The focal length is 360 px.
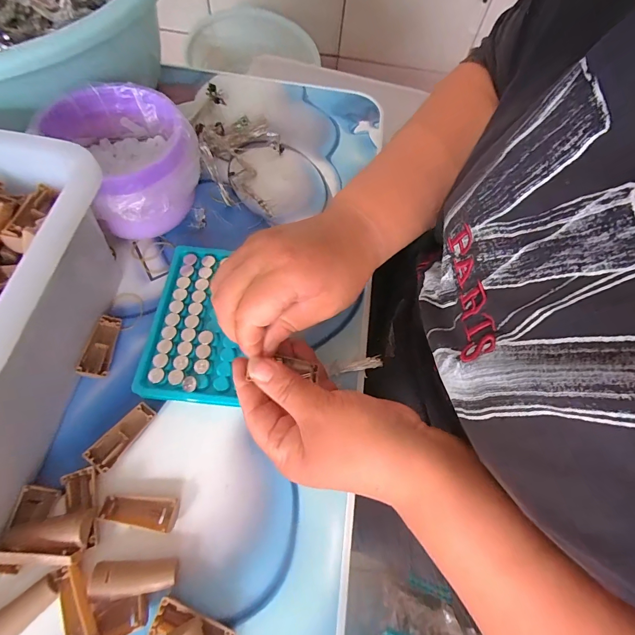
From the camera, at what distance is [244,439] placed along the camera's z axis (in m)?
0.275

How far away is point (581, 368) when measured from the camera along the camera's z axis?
0.147 m

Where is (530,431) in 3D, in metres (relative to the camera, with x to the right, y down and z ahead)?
(0.097, 0.052, 0.167)

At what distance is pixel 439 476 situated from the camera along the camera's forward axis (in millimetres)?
189

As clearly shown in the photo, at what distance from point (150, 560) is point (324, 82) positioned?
79.7cm

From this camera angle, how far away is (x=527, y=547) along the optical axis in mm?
175

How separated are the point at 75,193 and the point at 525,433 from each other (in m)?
0.273

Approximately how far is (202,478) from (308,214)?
25.9 centimetres

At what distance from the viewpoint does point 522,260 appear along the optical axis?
184 mm

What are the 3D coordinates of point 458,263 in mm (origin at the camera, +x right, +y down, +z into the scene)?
(87, -34, 227)

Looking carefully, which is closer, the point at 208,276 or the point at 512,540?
the point at 512,540

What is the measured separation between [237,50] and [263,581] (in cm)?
120.8

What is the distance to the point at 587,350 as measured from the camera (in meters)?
0.153

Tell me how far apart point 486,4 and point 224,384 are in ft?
4.072

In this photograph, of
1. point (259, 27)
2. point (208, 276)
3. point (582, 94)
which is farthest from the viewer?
point (259, 27)

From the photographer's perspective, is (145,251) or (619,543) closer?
(619,543)

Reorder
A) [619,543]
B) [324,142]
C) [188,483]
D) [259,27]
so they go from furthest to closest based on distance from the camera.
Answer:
[259,27], [324,142], [188,483], [619,543]

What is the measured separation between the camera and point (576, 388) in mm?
145

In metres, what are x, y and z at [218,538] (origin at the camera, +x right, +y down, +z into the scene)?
(-0.067, 0.150, 0.247)

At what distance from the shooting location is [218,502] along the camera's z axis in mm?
256

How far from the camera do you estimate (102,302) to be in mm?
308

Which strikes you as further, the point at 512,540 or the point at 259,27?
the point at 259,27

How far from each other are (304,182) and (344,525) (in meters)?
0.321
